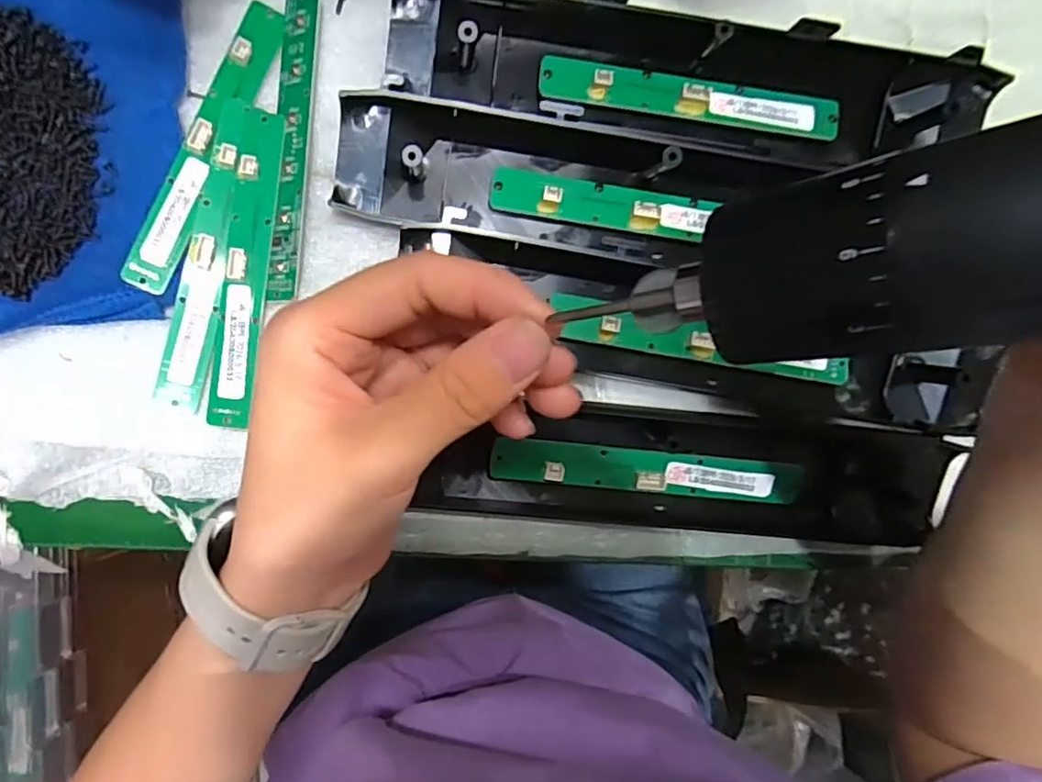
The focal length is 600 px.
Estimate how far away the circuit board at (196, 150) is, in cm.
26.2
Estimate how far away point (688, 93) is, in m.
0.265
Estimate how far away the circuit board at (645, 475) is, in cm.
26.4
